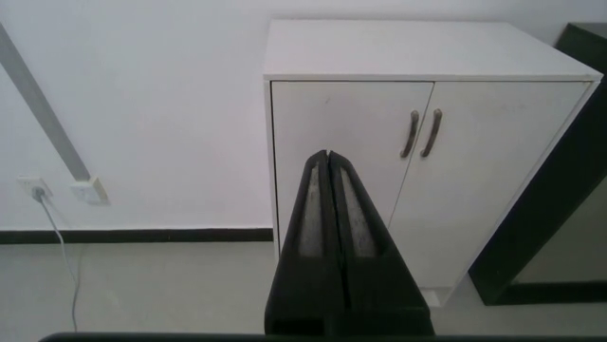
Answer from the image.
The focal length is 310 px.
[INFO] more distant: point (167, 164) or point (52, 25): point (167, 164)
[INFO] range to point (496, 74): 41.9 centimeters
[INFO] dist point (496, 74) to point (248, 323): 82.9 centimeters
[INFO] point (489, 112) depth: 46.1 centimeters
[INFO] nearer to lens (point (248, 323) / point (413, 157)): point (413, 157)
[INFO] 3D dist point (101, 253) to point (489, 112): 114.8 centimeters
[INFO] point (101, 253) depth (from camera): 101.1 centimeters
